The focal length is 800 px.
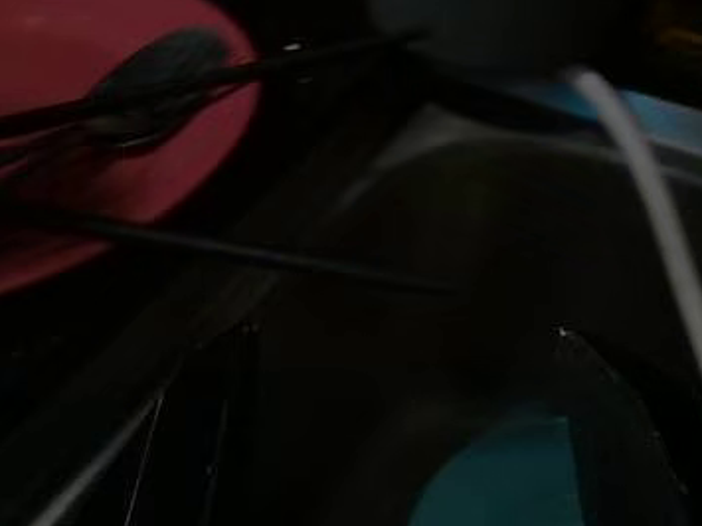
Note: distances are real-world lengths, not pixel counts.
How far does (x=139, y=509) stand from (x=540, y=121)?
30.7 cm

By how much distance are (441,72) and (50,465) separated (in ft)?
0.747

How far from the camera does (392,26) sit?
1.113ft

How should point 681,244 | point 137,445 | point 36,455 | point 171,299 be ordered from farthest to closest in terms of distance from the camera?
point 681,244, point 171,299, point 36,455, point 137,445

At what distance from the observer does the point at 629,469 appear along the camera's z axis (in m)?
0.088

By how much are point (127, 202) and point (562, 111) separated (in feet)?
0.665

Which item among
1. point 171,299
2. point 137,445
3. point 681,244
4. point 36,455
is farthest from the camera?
point 681,244

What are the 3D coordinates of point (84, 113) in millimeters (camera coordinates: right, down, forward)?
(-91, -51, 268)

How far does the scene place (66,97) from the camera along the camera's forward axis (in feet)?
0.968

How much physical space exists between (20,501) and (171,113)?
13.6cm

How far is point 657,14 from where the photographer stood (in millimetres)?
344

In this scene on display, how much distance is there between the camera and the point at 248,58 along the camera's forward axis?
0.971 feet

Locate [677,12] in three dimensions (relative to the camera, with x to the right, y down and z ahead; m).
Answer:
(0.141, -0.108, 0.338)

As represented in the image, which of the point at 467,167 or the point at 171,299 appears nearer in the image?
the point at 171,299

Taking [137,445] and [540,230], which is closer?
[137,445]

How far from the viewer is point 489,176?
1.088ft

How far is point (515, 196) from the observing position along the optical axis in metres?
0.326

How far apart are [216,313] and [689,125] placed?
0.679 feet

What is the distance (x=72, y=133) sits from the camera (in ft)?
0.878

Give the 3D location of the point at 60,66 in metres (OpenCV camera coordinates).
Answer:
(-0.115, -0.078, 0.310)

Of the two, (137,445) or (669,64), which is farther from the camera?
(669,64)

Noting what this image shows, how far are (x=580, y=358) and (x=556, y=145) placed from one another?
0.841ft

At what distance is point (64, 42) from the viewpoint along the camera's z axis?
1.053 ft
